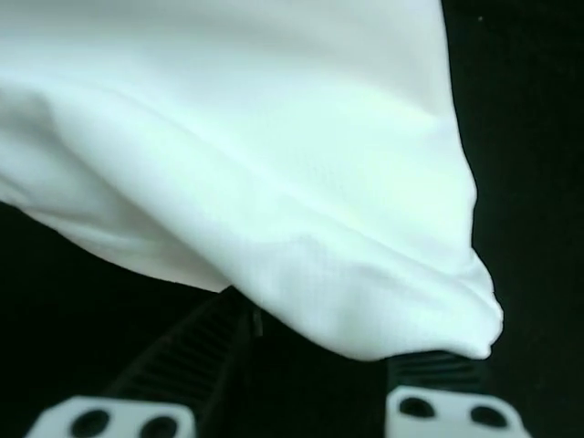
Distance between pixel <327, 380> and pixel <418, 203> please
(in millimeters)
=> 67
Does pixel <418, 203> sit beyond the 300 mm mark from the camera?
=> no
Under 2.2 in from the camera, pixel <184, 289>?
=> no
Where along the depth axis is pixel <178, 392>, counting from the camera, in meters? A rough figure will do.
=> 0.08
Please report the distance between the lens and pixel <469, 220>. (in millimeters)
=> 116
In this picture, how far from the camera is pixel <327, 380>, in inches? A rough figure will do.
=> 5
